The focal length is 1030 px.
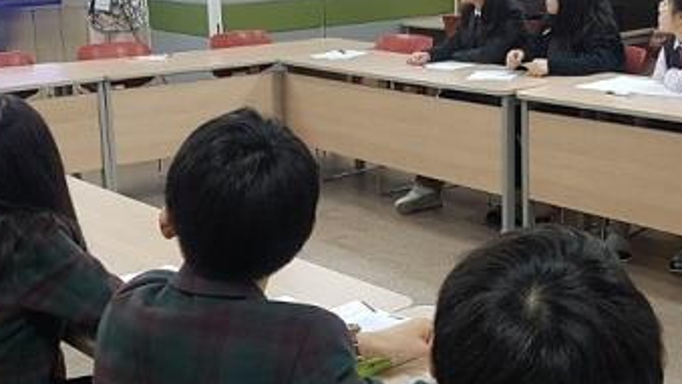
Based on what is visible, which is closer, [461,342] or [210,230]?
[461,342]

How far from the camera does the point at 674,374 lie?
10.8ft

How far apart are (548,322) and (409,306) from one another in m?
1.14

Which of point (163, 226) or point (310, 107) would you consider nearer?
point (163, 226)

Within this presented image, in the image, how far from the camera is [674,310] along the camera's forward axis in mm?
3804

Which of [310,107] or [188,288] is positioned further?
[310,107]

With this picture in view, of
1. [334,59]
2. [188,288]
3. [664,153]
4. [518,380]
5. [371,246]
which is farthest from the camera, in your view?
[334,59]

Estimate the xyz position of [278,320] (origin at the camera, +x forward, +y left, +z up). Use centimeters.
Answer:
(128, 8, -16)

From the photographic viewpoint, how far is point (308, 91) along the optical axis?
18.0 feet

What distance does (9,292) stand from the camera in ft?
5.71

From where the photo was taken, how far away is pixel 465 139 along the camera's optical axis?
456 centimetres

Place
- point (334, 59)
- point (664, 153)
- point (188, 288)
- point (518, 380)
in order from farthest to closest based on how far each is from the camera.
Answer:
1. point (334, 59)
2. point (664, 153)
3. point (188, 288)
4. point (518, 380)

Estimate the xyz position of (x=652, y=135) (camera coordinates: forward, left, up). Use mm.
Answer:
(3815, -1162, 210)

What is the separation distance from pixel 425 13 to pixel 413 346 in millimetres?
6479

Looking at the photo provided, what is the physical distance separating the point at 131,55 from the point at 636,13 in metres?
3.09

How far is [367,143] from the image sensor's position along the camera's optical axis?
5137 millimetres

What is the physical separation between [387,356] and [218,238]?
0.55m

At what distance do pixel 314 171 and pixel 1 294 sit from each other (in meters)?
0.66

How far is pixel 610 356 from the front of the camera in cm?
95

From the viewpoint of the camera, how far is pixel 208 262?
1.33 meters

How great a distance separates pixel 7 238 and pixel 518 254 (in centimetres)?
102

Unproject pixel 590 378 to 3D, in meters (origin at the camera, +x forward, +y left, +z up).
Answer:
(0.94, -0.23, -0.17)

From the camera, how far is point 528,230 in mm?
1058
